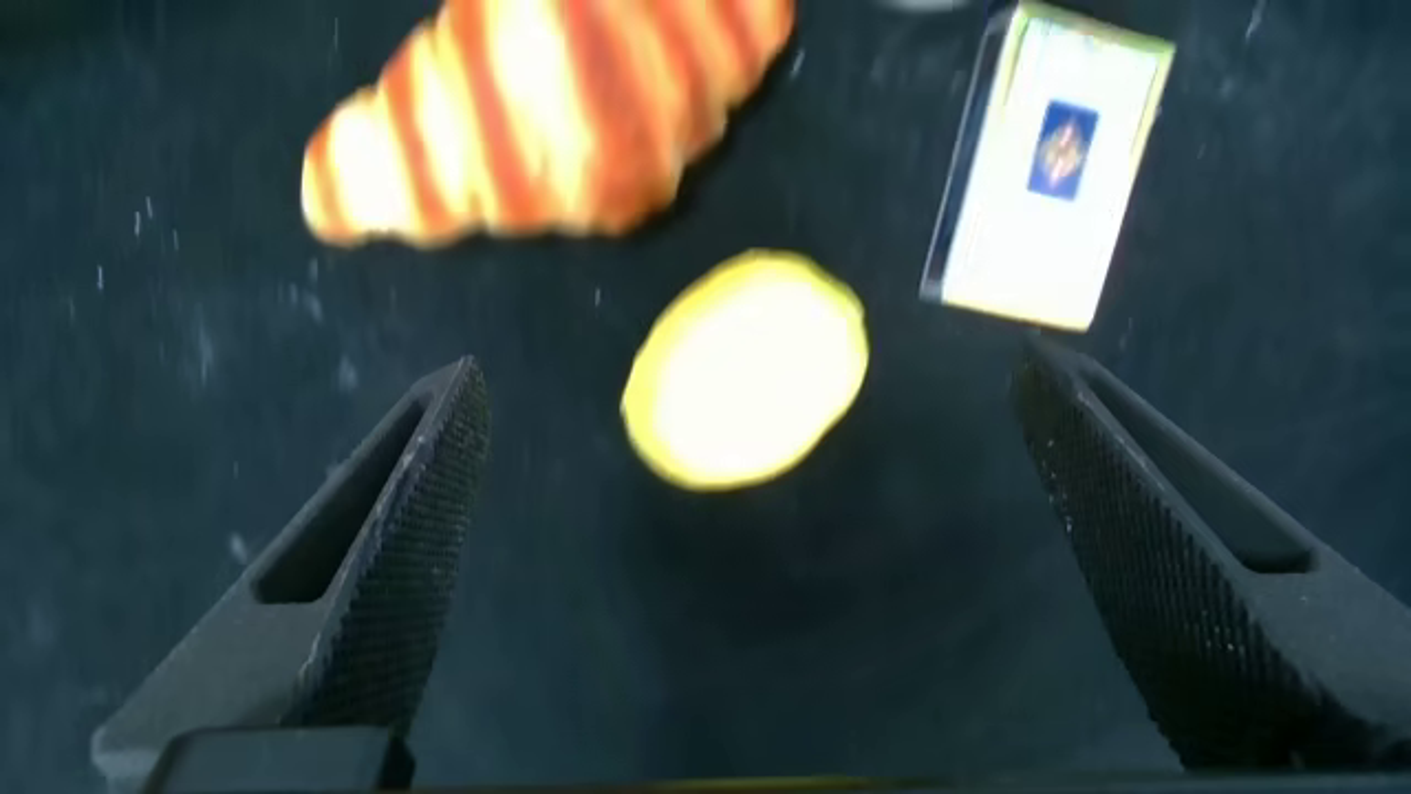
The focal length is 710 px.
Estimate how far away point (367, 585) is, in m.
0.078
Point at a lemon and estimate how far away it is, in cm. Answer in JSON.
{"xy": [752, 356], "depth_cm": 20.1}
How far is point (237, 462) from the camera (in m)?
0.231
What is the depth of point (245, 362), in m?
0.226
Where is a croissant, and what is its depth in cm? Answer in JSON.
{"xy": [541, 111], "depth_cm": 18.5}
